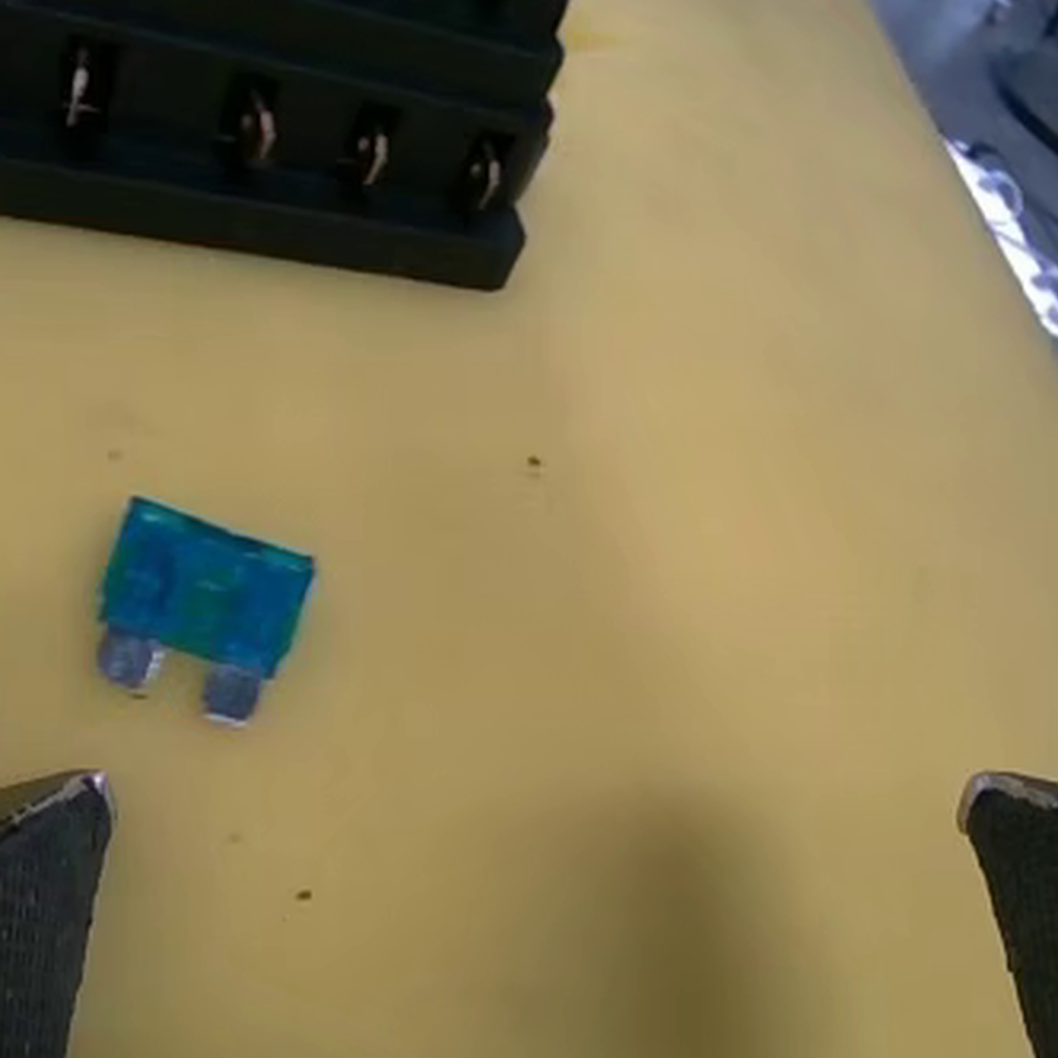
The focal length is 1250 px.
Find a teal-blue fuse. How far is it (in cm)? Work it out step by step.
Pixel: (204, 592)
Opposite edges: (102, 582), (291, 647)
Apparent span = sqrt((291 - 102)^2 + (647 - 582)^2) = 200 px
Actual span ≈ 1.8 cm
Distance = focal length * actual span / apparent span = 1250 * 1.8 / 200 = 11.2 cm
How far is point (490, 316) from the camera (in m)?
0.164
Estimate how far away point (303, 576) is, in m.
0.114
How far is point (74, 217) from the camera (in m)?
0.140
